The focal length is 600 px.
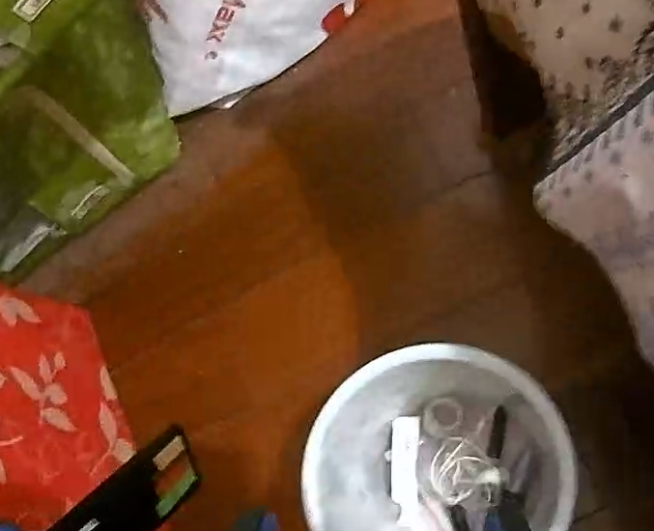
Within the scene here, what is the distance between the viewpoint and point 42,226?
760mm

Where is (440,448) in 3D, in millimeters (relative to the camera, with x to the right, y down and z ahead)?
(104, 166, 521)

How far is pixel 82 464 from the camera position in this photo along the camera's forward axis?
1.807 ft

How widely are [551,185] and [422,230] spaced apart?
40.4cm

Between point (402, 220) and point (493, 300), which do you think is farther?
point (402, 220)

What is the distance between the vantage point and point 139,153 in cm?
72.7

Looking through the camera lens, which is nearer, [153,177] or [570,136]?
[570,136]

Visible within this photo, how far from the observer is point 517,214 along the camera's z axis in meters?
0.607

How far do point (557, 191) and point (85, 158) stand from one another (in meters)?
0.608

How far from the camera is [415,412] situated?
531 millimetres

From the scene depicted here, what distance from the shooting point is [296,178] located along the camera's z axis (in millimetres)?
703

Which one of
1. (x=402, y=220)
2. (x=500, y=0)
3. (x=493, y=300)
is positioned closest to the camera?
(x=500, y=0)

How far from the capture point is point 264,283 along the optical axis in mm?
675

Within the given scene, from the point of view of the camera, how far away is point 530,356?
0.559 meters

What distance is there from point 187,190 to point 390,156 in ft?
0.858

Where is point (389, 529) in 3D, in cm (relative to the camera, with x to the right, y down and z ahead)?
(5.5, 23.6, 49.7)

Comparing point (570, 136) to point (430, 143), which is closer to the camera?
point (570, 136)

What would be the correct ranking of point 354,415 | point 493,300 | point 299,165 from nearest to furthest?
point 354,415, point 493,300, point 299,165

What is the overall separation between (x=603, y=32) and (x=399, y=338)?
445 millimetres

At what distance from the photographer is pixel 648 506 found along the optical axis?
47.6 centimetres

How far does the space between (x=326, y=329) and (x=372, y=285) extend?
0.068 m

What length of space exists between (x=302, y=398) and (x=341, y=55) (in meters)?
0.433

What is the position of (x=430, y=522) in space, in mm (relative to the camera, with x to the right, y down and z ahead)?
(95, 236, 509)
